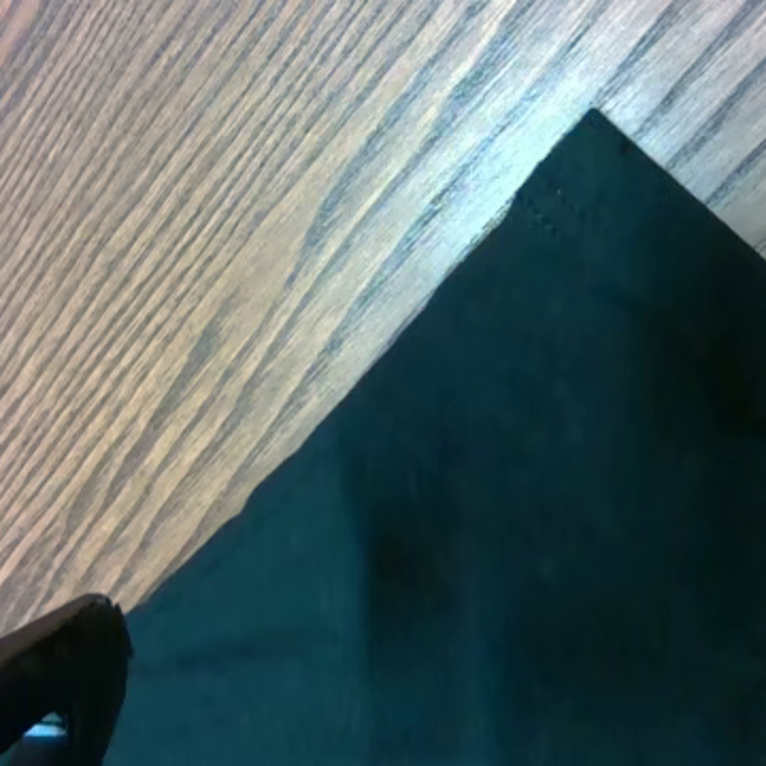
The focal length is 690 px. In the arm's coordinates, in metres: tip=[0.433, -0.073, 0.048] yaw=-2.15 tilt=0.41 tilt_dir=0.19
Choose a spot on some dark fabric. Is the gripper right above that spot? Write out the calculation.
Dark fabric: pixel (620, 464)
Spot straight below the gripper: (522, 511)
Gap right in the image ≈ 0.020 m
Gap up in the image ≈ 0.012 m
Image right, in the arm's axes = (cos(yaw), sin(yaw)) = (cos(-2.15), sin(-2.15)) = (-0.547, -0.837)
Image up, in the arm's axes = (-sin(yaw), cos(yaw)) = (0.837, -0.547)
Move = gap right · image right + gap up · image up = 0.020 · (-0.547, -0.837) + 0.012 · (0.837, -0.547) = (-0.001, -0.023) m
New position = tip + move = (0.433, -0.073) + (-0.001, -0.023) = (0.432, -0.096) m
Length of the move = √((-0.001)² + (-0.023)²) = 0.023 m
Lined up (within 0.02 m)? 0.023 ≥ 0.02, so no
